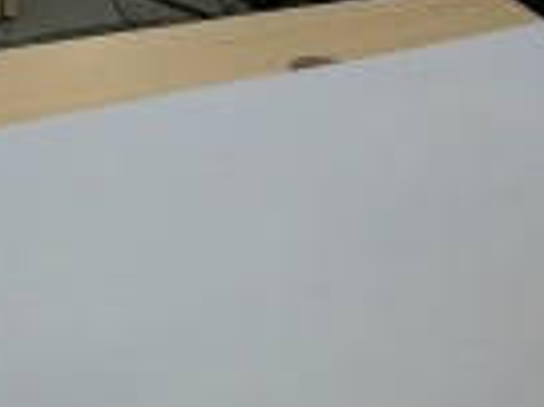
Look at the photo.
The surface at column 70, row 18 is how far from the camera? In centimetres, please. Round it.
Estimated at 187 cm.
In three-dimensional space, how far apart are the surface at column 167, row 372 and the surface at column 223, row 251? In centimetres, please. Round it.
Best guess: 8 cm.
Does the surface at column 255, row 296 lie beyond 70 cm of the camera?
No
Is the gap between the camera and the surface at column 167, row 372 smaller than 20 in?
Yes
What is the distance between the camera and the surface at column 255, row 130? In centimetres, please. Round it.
Approximately 48 cm.
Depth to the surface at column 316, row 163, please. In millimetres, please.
Its depth is about 465 mm.
